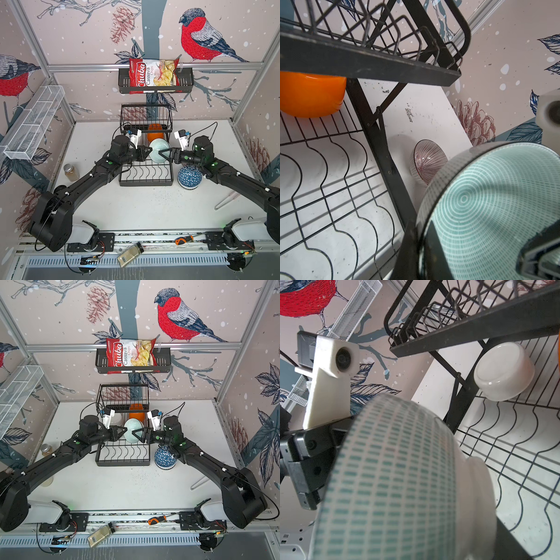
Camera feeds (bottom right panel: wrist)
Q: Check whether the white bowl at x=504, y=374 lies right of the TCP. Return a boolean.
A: true
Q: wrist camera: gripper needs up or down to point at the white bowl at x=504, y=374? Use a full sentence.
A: The gripper, to aim squarely at the white bowl at x=504, y=374, must move in the image up.
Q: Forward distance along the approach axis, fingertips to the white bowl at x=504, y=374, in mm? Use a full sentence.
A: The remaining forward travel before the fingers are even with the white bowl at x=504, y=374 is 225 millimetres.
